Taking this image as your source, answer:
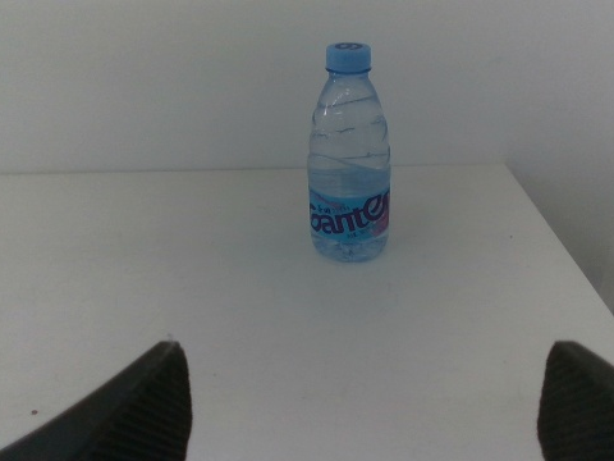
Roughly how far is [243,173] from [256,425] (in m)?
0.345

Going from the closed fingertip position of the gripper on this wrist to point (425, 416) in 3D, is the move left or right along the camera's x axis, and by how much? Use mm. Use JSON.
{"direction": "right", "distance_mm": 54}

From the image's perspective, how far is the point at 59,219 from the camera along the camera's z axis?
21.24 inches

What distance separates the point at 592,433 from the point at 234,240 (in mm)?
423

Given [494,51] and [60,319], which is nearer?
[60,319]

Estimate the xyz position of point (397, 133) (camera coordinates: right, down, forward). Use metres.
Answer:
(0.097, -0.103, 0.616)

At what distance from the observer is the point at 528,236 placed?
49.4 centimetres

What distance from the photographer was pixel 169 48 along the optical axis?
0.577 m

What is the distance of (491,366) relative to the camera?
35.6 centimetres

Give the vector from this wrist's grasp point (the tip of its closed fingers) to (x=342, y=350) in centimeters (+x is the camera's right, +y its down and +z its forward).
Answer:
(1.1, 4.7, 25.8)

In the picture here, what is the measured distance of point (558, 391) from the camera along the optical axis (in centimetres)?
10.7

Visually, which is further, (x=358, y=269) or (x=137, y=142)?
(x=137, y=142)

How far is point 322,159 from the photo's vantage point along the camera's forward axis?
425 millimetres

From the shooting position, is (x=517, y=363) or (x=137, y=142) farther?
(x=137, y=142)

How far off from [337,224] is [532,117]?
0.291m

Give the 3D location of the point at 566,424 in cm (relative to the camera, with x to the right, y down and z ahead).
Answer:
(4.7, 3.5, 10.4)

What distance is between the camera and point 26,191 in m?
0.595

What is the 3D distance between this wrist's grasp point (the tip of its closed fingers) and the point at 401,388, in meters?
0.239

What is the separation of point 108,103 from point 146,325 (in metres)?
0.298

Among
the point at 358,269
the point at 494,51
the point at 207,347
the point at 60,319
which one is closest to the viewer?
the point at 207,347

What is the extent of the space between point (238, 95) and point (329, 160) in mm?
216

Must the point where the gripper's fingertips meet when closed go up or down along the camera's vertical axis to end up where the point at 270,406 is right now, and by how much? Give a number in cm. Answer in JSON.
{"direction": "down", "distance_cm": 7.0}

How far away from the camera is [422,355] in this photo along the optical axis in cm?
36.8

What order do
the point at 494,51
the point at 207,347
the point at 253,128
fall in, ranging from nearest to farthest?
1. the point at 207,347
2. the point at 494,51
3. the point at 253,128

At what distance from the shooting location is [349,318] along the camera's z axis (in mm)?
405

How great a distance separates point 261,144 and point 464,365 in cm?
35.5

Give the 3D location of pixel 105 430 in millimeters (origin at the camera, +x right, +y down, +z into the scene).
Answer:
(-28, 28, 84)
